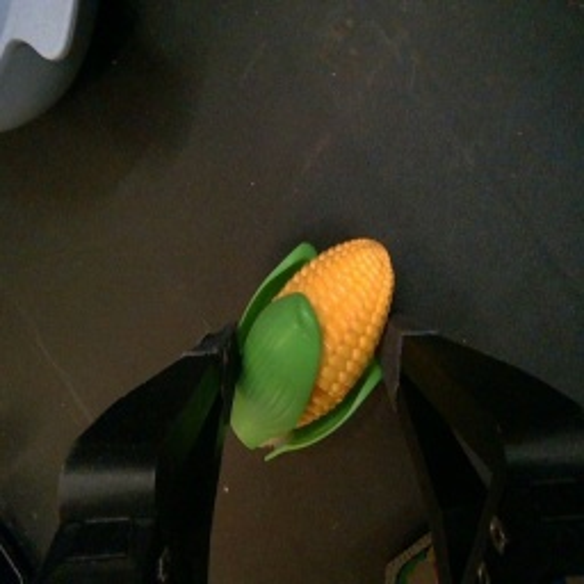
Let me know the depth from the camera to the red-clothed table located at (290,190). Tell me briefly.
I don't see any red-clothed table in this image.
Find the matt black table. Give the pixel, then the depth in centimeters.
(455,140), 14.7 cm
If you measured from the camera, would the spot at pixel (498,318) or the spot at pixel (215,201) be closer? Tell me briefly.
The spot at pixel (498,318) is closer.
